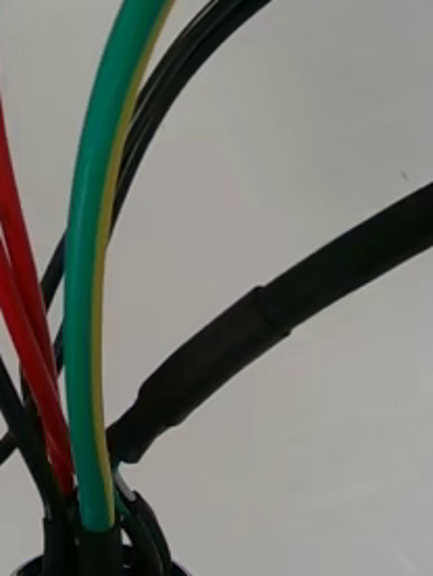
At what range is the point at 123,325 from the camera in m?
0.313

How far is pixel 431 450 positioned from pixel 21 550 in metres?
0.162

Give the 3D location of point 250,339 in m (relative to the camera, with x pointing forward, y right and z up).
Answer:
(0.090, 0.004, -0.006)

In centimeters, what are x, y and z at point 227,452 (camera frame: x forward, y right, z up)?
(30.1, 0.4, -6.0)

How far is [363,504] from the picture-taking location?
11.39 inches

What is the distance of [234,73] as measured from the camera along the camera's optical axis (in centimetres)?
30.3

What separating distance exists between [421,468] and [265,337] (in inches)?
8.33

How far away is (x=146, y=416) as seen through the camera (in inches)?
3.76

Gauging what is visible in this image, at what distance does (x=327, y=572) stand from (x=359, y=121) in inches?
6.21

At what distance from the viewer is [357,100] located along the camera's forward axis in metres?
0.292

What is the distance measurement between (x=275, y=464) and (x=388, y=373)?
0.051 meters

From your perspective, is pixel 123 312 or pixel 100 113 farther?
pixel 123 312

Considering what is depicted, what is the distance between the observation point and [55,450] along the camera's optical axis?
98 millimetres

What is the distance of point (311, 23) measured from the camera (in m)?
0.296

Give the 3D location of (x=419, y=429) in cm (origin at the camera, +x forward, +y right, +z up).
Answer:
(28.5, 6.7, -4.7)

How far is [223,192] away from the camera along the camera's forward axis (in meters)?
0.304

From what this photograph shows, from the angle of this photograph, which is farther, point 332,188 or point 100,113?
point 332,188

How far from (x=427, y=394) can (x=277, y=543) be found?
0.075 m

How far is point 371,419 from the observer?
28.9 cm

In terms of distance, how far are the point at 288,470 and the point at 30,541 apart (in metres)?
0.109
